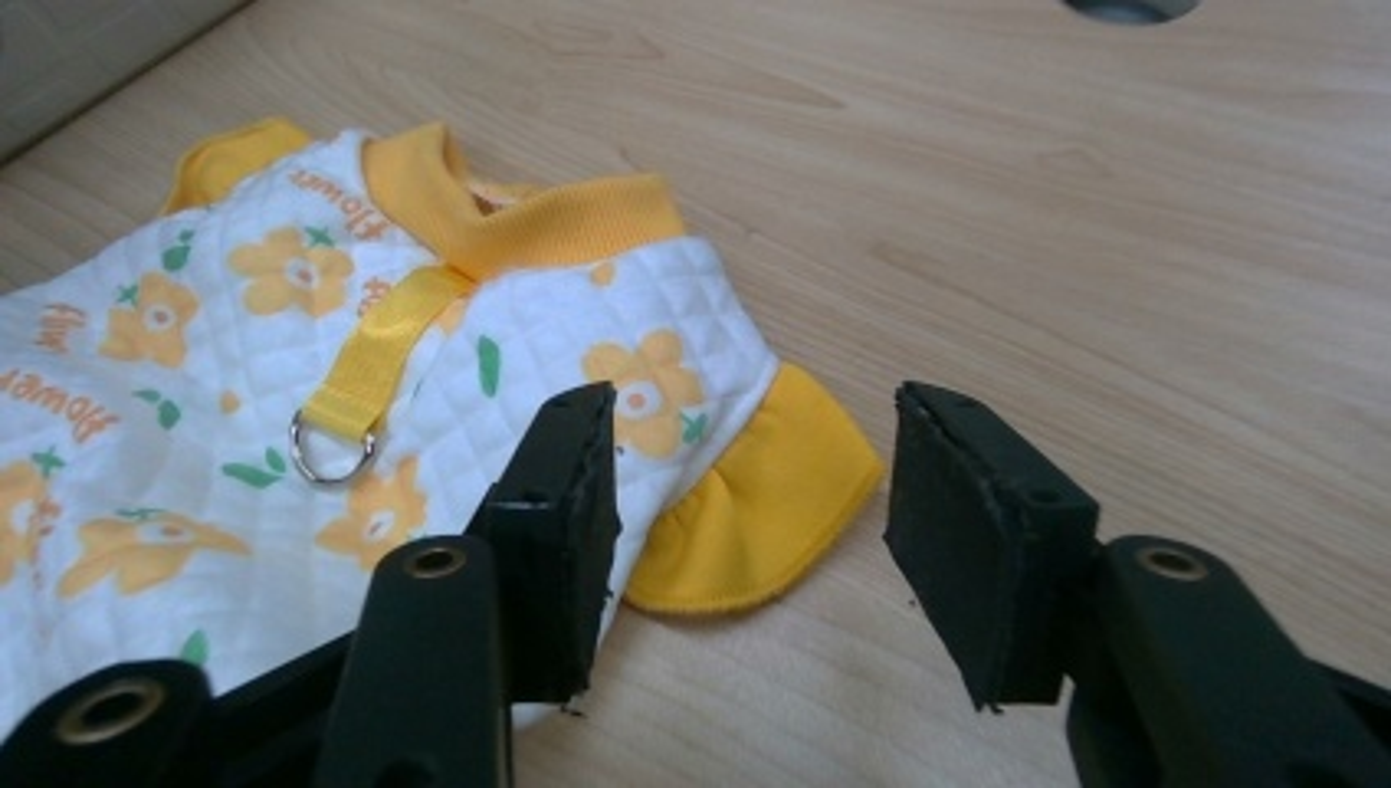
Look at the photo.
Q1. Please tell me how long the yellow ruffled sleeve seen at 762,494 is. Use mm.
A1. 56 millimetres

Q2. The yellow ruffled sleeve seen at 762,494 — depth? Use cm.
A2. 15.4 centimetres

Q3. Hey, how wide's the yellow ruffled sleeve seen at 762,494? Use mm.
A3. 29 millimetres

